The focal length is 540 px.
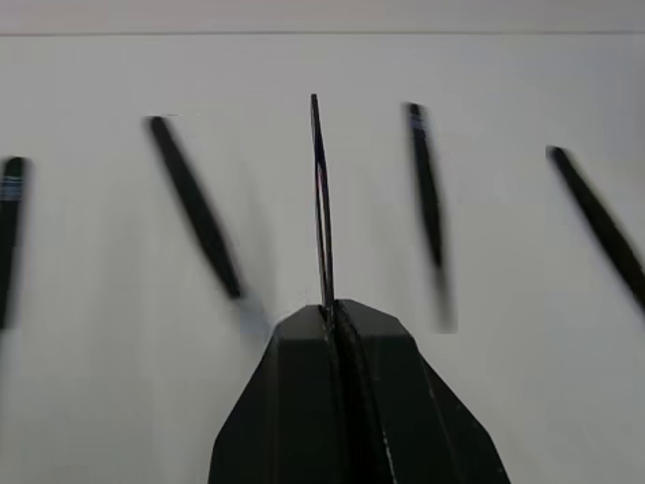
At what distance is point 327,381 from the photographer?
70mm

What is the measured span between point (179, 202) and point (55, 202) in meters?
0.039

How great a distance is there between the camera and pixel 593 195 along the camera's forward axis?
207mm

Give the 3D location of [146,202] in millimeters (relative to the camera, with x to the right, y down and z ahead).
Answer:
(-57, -13, 172)

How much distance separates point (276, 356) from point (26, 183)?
0.138m

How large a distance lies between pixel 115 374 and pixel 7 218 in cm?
6.9

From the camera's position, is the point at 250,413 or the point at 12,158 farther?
the point at 12,158

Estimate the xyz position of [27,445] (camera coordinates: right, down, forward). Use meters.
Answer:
(-0.064, 0.044, 0.110)

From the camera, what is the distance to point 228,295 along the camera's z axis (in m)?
0.149

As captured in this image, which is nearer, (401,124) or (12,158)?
(12,158)

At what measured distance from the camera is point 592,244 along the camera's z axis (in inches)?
7.33

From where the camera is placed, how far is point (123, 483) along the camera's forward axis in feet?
0.352

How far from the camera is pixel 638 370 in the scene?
150 millimetres

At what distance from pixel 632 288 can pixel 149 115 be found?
0.180 metres

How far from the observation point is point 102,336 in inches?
5.25

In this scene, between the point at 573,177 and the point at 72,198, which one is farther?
the point at 573,177

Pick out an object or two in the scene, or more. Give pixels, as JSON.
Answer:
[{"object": "tweezers", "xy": [322, 202]}]

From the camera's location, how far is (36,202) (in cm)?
16.5
